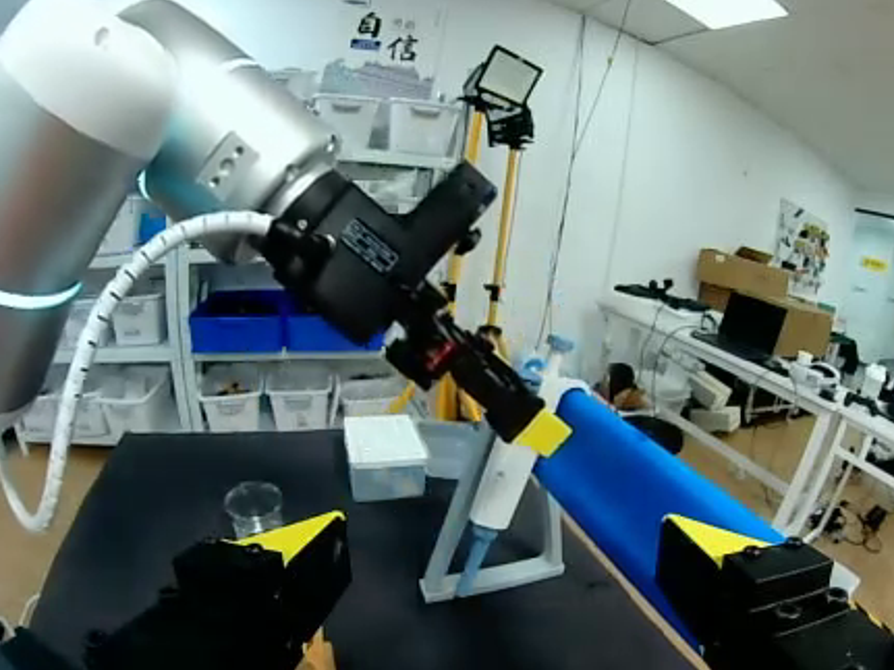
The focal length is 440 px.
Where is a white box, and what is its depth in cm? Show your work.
Position in the image: (384, 447)
Endpoints: (350, 460), (429, 456)
Apparent size = √((429 − 350)² + (460 − 456)²) = 79 px
Actual size ≈ 10.4 cm
Depth = focal length × actual size ÷ apparent size = 440 × 10.4 ÷ 79 = 57.9 cm
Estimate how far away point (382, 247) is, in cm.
20.4
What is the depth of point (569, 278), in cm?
275.9
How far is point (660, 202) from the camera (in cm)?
282.8
